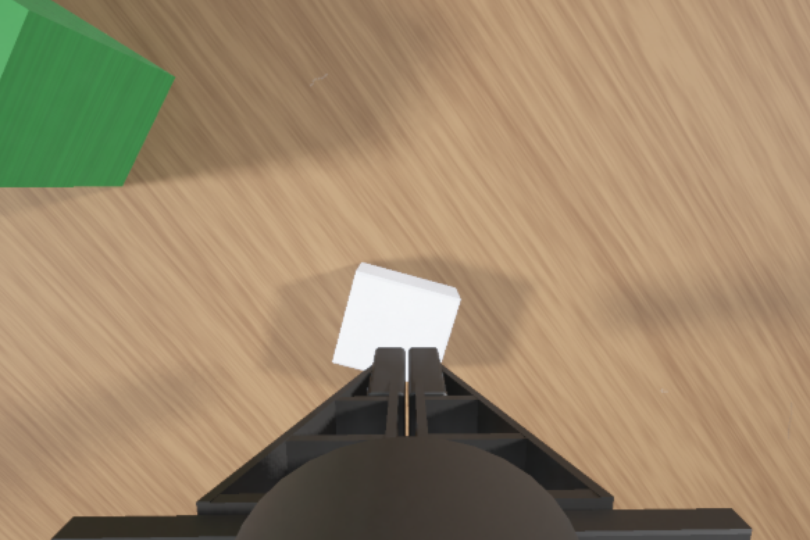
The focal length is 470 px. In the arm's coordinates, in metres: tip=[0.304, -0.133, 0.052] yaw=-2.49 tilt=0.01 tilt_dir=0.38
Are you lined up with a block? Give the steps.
Block: at (393, 315)
Where the gripper would land: (407, 338)
Error right in the picture ≈ -0.006 m
Error up in the picture ≈ 0.011 m
Picture right, in the arm's axes = (cos(yaw), sin(yaw)) = (cos(-2.49), sin(-2.49)) = (-0.795, -0.606)
Picture up, in the arm's axes = (-sin(yaw), cos(yaw)) = (0.606, -0.795)
Move = error right × picture right + error up × picture up = -0.006 × (-0.795, -0.606) + 0.011 × (0.606, -0.795) = (0.011, -0.005) m
Goal = tip + move = (0.304, -0.133) + (0.011, -0.005) = (0.315, -0.138) m
Length of the move = √(0.011² + (-0.005)²) = 0.012 m
Lined up (within 0.02 m)? 0.012 < 0.02, so yes
